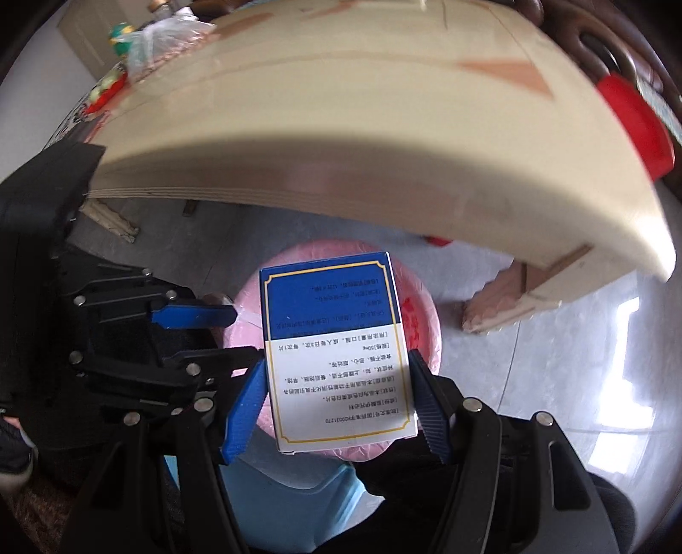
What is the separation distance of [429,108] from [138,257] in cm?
101.8

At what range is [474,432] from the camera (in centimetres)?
6.1

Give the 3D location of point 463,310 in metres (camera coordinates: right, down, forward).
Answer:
(0.277, 0.049, 0.532)

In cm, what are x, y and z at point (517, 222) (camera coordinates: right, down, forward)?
(11.7, -4.2, 13.8)

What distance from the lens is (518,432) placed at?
0.207ft

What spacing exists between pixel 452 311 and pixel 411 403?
48.9cm

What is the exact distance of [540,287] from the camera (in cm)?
21.8

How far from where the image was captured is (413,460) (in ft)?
0.885

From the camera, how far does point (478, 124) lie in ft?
0.383

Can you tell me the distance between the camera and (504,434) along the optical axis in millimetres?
64

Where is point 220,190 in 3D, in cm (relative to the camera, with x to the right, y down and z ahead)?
(-11.0, -9.1, 21.5)

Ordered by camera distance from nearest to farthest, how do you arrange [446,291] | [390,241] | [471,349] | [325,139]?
[325,139] → [471,349] → [446,291] → [390,241]

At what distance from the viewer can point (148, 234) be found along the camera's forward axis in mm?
786

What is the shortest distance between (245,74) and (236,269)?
1.779 ft

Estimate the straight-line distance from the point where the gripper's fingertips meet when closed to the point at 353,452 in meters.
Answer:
0.183

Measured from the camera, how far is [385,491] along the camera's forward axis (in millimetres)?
269

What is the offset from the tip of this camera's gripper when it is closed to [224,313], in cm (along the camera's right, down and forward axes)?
(-7.7, -2.0, 3.5)

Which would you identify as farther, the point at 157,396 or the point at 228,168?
the point at 228,168

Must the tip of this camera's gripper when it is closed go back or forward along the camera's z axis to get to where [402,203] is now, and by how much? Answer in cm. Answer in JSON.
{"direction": "forward", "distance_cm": 3.5}

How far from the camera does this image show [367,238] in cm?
62.1

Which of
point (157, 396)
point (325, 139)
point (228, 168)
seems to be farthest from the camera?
point (228, 168)

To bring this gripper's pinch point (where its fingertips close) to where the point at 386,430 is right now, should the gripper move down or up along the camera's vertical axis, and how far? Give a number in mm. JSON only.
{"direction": "down", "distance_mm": 23}

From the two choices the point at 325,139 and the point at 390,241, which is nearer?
the point at 325,139

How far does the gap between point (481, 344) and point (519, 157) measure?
492mm

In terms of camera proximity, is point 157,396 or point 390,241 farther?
point 390,241

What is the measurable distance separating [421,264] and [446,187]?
0.465 meters

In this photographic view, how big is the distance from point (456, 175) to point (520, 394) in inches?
22.44
